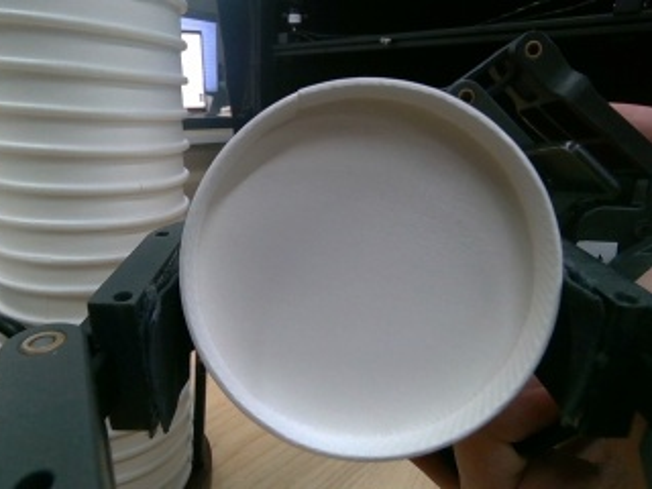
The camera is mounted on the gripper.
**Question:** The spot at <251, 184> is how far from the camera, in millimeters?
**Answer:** About 85 millimeters.

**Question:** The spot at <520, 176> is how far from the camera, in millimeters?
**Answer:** About 82 millimeters.

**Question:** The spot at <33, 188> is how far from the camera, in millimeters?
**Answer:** About 157 millimeters.

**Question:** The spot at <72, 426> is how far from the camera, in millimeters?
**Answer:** About 52 millimeters.

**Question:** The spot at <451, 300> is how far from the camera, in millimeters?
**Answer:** About 85 millimeters.

